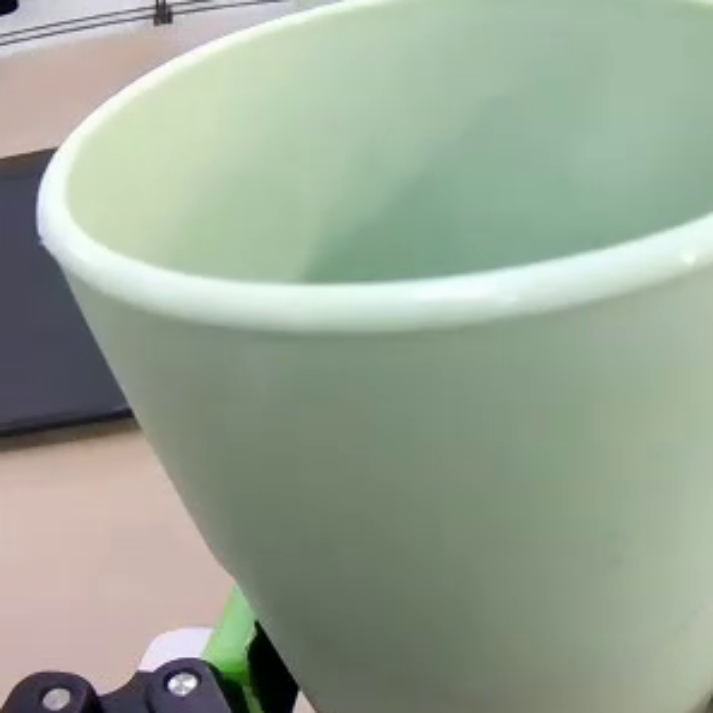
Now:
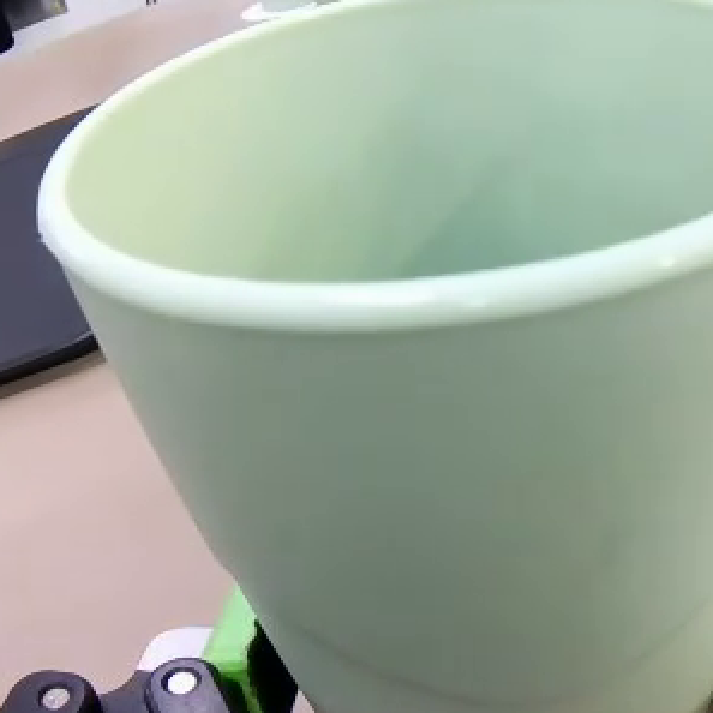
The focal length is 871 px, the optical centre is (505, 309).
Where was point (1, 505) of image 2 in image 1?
[59, 566]
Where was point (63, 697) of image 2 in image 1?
on the gripper
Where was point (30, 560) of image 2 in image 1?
[95, 630]
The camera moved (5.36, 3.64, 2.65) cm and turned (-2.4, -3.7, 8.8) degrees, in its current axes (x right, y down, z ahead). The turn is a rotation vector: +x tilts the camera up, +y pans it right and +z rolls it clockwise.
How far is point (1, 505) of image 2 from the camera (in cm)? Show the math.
Same point in image 1: (59, 566)
Lens distortion: too large to triangulate
Depth ≈ 28.6 cm
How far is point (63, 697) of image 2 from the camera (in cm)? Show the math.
Same point in image 1: it moves with the camera, so can't triangulate
Depth ≈ 8.9 cm
